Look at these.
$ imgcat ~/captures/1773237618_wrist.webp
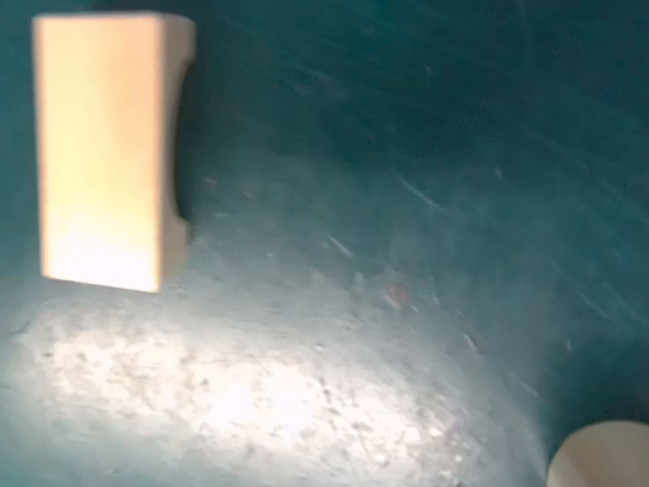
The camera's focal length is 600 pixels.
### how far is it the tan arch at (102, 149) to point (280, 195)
Approx. 2.0 in.

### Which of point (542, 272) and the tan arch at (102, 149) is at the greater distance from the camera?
Point (542, 272).

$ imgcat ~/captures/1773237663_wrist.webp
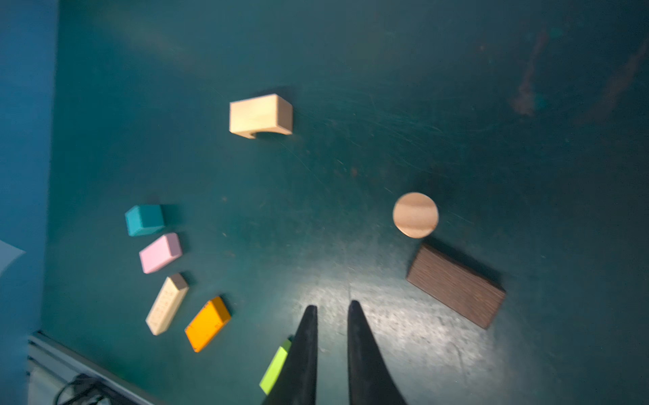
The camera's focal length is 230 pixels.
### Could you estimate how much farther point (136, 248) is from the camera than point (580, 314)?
Approx. 7.8 in.

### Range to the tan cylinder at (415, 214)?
Approx. 6.5 in.

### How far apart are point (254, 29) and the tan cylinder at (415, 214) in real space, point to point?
Approx. 10.6 in.

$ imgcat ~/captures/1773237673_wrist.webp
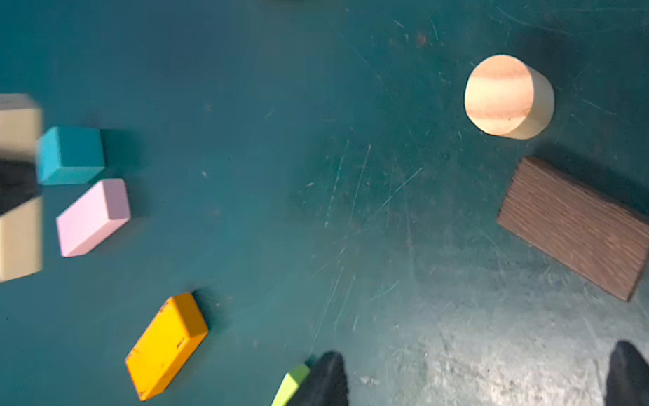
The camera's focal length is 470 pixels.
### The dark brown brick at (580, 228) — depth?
Approx. 6.7 in.

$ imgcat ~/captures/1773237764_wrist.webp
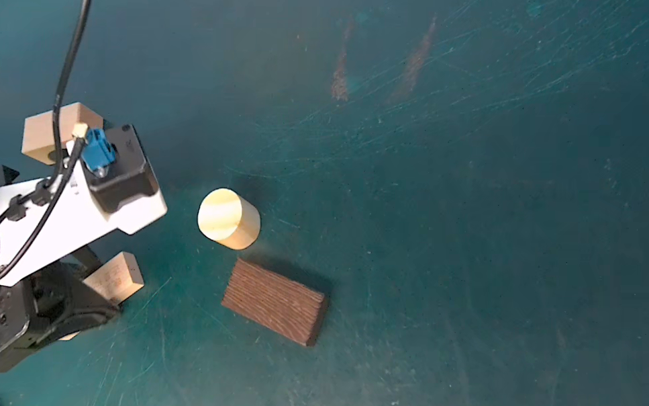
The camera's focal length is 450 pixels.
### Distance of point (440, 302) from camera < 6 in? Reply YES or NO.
NO.

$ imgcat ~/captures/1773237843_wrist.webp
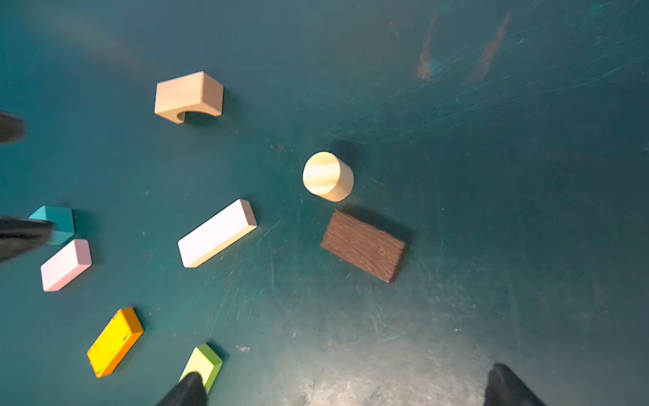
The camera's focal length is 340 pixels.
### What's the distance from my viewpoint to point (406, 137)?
Approx. 10.2 in.

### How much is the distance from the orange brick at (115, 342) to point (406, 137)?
Approx. 12.8 in.

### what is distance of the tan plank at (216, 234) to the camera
Approx. 12.1 in.

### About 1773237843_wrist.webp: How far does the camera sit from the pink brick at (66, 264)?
Approx. 15.1 in.

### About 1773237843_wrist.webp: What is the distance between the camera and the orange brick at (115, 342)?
Approx. 13.3 in.

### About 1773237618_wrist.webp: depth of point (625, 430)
Approx. 6.5 in.

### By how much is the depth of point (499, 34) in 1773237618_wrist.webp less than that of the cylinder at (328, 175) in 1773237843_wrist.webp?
4.0 in.

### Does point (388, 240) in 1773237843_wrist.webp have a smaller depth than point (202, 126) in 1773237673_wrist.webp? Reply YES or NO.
YES.

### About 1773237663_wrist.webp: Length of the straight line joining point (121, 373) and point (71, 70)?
Approx. 21.4 in.

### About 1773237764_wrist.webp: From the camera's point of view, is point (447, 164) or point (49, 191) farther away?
Point (447, 164).

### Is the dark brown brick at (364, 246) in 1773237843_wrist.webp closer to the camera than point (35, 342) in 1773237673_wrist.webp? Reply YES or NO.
YES.

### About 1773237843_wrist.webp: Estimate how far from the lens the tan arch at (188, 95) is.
Approx. 12.6 in.

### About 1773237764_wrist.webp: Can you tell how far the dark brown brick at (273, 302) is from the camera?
Approx. 10.4 in.

